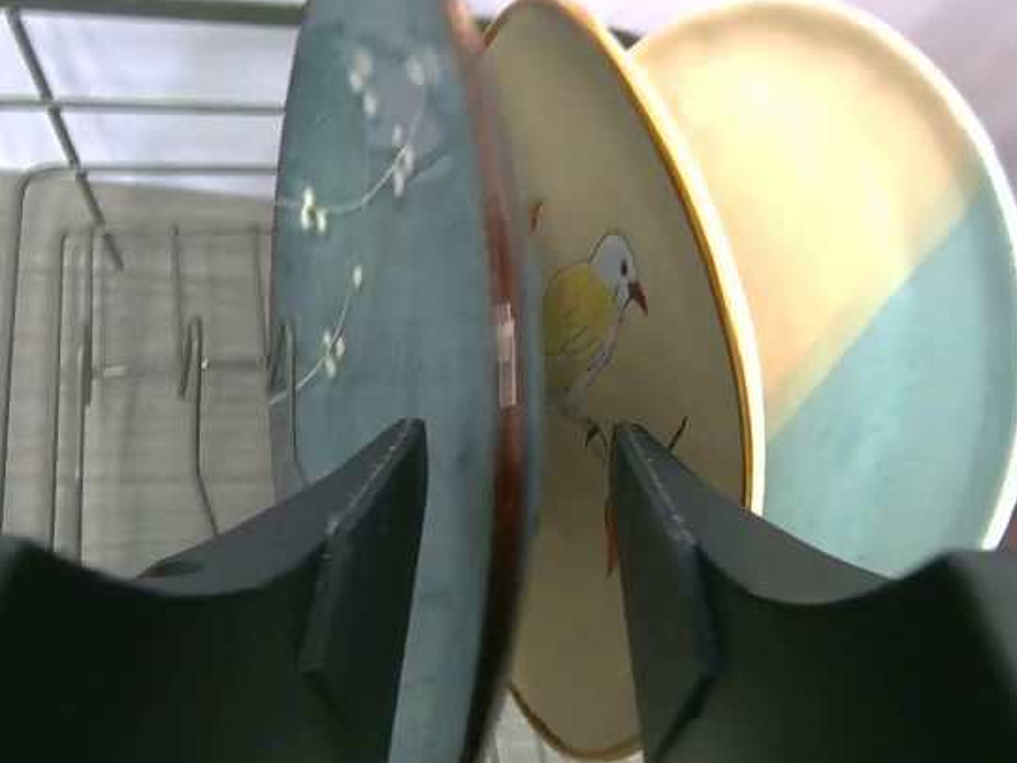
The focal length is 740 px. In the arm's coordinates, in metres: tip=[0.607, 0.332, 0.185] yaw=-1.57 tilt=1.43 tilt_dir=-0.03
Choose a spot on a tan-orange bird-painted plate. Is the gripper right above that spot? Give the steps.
Tan-orange bird-painted plate: pixel (603, 319)
Going straight down, the gripper lands at: (423, 607)
Gap right in the image ≈ 0.020 m
Gap up in the image ≈ 0.036 m
Image right, in the arm's axes = (cos(yaw), sin(yaw)) = (cos(-1.57), sin(-1.57)) = (0.001, -1.000)
Image up, in the arm's axes = (-sin(yaw), cos(yaw)) = (1.000, 0.001)
Move = gap right · image right + gap up · image up = 0.020 · (0.001, -1.000) + 0.036 · (1.000, 0.001) = (0.036, -0.020) m
Target = tip + move = (0.607, 0.332) + (0.036, -0.020) = (0.643, 0.312) m
Length of the move = √(0.036² + (-0.020)²) = 0.041 m
Lined up (within 0.02 m)? 0.041 ≥ 0.02, so no
